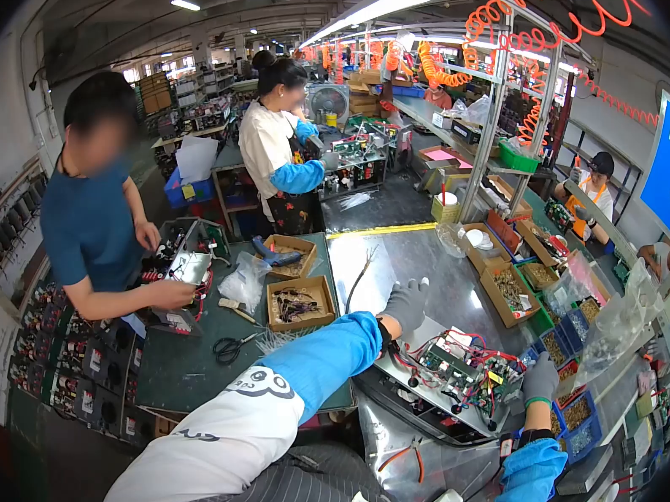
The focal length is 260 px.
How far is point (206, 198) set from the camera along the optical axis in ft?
5.914

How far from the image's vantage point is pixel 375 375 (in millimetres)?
694

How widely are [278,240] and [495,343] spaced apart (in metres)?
0.962

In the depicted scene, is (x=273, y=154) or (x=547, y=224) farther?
(x=547, y=224)

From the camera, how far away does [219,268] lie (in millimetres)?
952

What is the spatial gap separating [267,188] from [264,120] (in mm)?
329

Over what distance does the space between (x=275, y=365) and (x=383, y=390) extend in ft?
1.690

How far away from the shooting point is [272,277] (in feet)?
3.186

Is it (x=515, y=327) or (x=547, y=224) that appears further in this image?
(x=547, y=224)

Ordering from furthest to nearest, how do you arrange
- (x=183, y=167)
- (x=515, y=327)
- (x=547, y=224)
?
(x=183, y=167) > (x=547, y=224) > (x=515, y=327)

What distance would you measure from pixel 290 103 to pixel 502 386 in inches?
51.10

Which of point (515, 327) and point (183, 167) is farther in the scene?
point (183, 167)

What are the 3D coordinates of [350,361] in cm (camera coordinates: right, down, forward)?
(2.2, 15.8, 34.6)

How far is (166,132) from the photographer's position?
2.215m

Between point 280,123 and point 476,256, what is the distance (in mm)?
1033

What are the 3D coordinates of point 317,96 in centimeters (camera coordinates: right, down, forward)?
(-15.1, -138.5, 201.9)

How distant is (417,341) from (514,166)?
86.8cm

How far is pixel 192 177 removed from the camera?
198.4cm

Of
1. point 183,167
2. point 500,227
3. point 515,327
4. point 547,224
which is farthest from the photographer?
point 183,167

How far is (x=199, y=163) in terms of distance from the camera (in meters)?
1.965

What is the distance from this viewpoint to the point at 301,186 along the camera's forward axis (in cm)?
107.7

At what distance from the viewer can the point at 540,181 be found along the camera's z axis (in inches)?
73.11

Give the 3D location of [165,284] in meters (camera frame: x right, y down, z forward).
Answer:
(-0.423, 0.085, 0.545)
